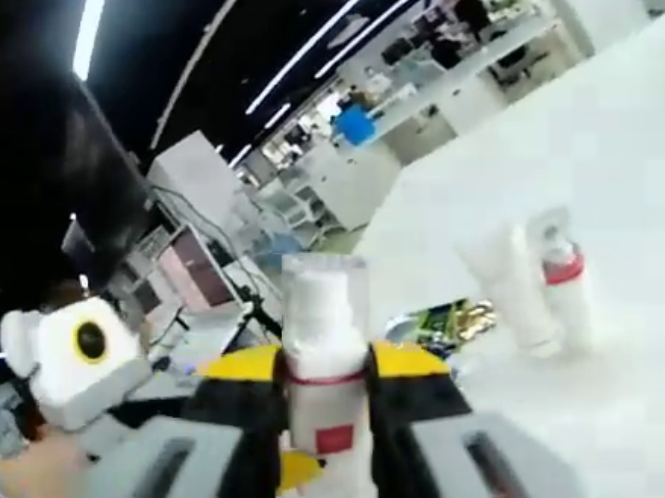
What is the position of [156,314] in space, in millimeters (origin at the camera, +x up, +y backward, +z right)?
(-380, -1505, -934)

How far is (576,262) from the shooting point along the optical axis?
0.195 m

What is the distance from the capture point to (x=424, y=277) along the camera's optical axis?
22.63 inches

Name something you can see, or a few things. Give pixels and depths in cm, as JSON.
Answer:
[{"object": "red label", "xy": [334, 439], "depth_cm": 10.4}, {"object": "white tube", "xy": [512, 291], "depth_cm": 24.2}, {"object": "crumpled foil packet", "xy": [455, 324], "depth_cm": 42.3}, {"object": "red-collared bottle", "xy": [562, 286], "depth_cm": 20.7}]

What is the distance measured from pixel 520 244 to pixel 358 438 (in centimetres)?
19.1

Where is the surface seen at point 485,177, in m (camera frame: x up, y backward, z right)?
(0.158, -0.677, 0.363)

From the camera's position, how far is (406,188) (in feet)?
3.389

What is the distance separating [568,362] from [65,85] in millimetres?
937

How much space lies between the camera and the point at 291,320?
0.337 ft

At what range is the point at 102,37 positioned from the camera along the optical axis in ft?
4.985

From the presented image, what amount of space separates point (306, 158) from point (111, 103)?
2206 millimetres

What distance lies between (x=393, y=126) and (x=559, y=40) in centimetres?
195.1

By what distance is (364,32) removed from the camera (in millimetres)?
4482

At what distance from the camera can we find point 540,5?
2.699m

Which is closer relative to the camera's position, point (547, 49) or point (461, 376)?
point (461, 376)

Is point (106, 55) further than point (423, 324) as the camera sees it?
Yes

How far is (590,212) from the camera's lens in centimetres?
35.1
